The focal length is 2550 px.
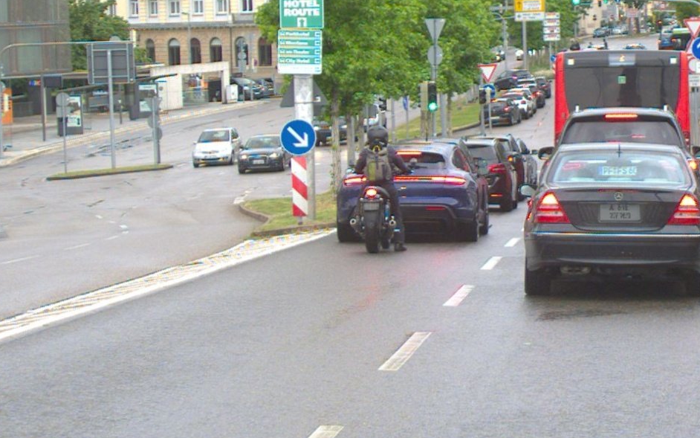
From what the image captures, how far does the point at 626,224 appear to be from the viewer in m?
22.1

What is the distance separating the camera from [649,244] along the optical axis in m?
22.1

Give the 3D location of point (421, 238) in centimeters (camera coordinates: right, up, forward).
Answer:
(92, -25, 3248)

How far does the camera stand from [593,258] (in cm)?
2228

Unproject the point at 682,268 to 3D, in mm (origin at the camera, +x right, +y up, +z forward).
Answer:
(2912, -426, 22289)

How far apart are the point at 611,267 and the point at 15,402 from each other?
9544 millimetres

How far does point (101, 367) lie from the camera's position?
15935 millimetres

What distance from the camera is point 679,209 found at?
22151 millimetres

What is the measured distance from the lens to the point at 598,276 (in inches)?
902

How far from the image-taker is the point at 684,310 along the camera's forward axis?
21.4 metres

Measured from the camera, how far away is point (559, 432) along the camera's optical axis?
12789mm

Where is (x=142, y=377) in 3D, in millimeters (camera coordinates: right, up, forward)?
(-1263, -957, 15486)

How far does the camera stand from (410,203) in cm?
3226
